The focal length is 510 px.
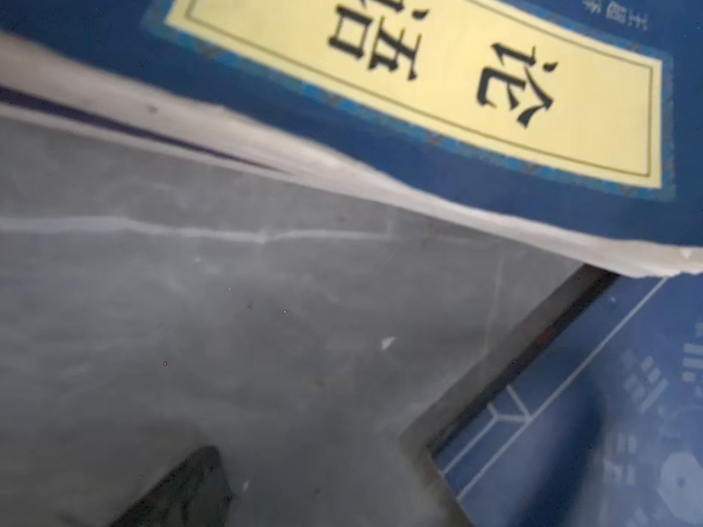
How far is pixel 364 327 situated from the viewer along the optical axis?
0.117 metres

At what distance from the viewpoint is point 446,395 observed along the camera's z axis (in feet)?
0.392

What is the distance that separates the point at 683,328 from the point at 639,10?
0.074 metres

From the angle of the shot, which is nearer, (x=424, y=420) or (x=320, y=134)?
(x=320, y=134)

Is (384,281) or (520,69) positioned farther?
(384,281)

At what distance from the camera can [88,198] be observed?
0.362ft

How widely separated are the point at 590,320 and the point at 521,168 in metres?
0.044

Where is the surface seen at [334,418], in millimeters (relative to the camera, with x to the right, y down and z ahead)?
(-2, 30, 116)

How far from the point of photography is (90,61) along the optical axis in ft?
0.274

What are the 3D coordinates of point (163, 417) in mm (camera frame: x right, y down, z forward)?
(-33, 26, 113)

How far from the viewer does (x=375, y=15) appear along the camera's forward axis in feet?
0.302

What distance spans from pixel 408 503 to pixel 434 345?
3.1 centimetres

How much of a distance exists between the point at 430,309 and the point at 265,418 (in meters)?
0.039

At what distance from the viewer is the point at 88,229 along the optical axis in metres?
0.110

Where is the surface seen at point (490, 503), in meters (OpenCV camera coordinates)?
(0.030, 0.047, 0.111)

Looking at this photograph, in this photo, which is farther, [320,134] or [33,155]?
[33,155]

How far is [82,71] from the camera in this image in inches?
3.27

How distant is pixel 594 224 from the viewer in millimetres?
89

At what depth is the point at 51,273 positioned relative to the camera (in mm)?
110

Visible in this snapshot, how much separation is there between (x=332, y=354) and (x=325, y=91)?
53mm

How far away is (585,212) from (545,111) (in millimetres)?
21
